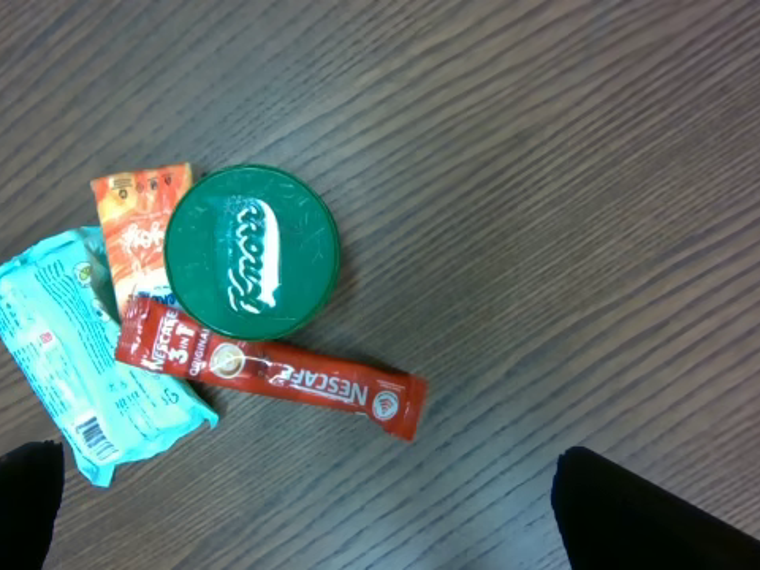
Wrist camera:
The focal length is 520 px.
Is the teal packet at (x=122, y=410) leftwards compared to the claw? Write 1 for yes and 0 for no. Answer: 1
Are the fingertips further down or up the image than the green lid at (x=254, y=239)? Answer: In the image, the fingertips appear further down.
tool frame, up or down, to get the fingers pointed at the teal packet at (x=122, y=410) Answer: Move the gripper down.
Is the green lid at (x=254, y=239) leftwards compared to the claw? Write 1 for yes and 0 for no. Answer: 1
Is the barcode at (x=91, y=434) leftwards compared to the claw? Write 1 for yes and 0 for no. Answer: 1
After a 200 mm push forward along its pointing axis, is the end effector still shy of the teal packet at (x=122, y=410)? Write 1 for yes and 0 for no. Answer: 0
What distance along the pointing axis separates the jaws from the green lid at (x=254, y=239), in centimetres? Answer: 10.8 cm forward.
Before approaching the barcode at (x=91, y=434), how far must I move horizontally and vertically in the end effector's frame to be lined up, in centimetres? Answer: Go 11.4 cm left and 10.9 cm down.
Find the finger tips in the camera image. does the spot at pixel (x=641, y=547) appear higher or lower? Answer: In the camera image, the spot at pixel (x=641, y=547) appears lower than the finger tips.
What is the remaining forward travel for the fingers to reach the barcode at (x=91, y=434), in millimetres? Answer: It's 134 mm.
